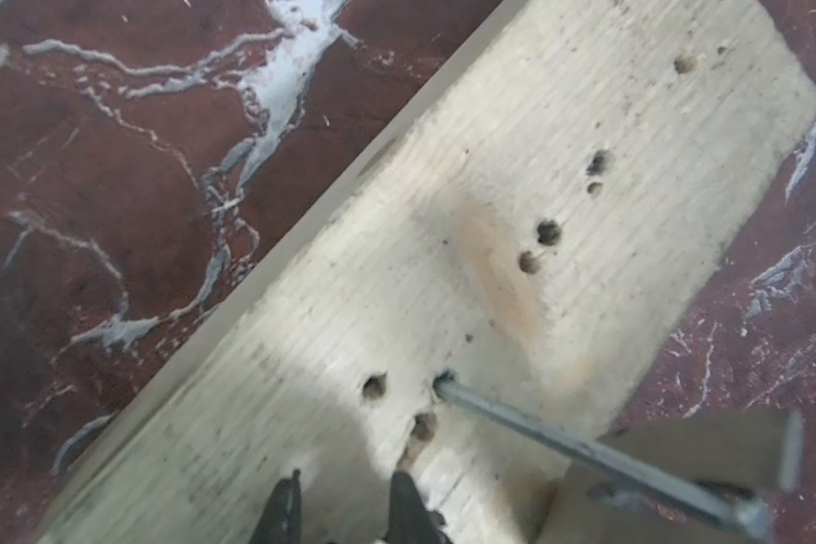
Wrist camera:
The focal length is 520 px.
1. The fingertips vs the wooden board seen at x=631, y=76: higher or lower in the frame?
lower
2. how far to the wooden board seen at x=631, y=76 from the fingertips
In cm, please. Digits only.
11
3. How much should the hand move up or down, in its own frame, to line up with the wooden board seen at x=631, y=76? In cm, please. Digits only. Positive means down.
-6
